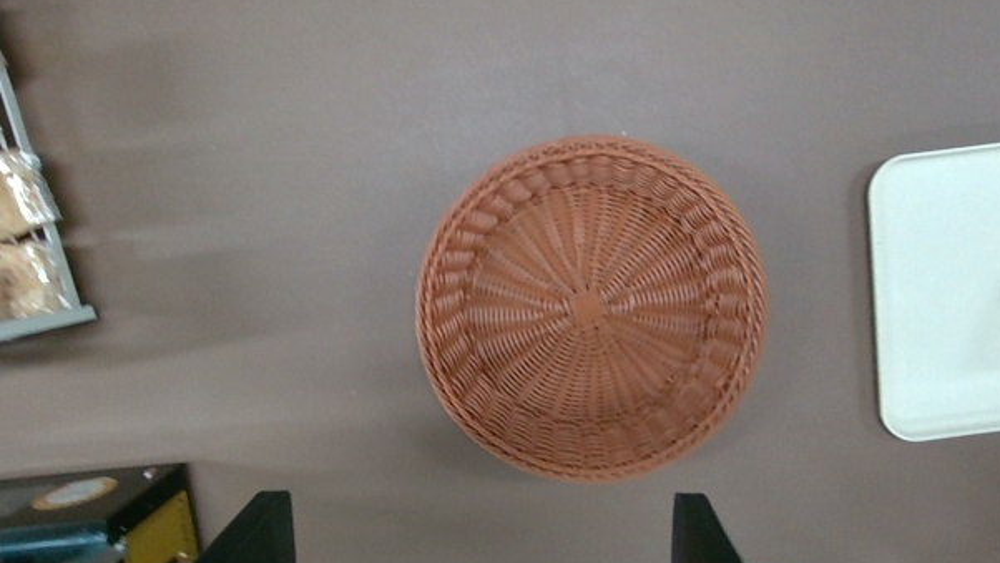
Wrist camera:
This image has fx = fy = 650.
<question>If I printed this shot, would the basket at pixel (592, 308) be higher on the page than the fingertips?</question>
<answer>Yes.</answer>
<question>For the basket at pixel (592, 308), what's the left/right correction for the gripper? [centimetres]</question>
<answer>Right by 6.5 centimeters.</answer>
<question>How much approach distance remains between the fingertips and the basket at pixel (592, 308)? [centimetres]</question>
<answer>41.5 centimeters.</answer>
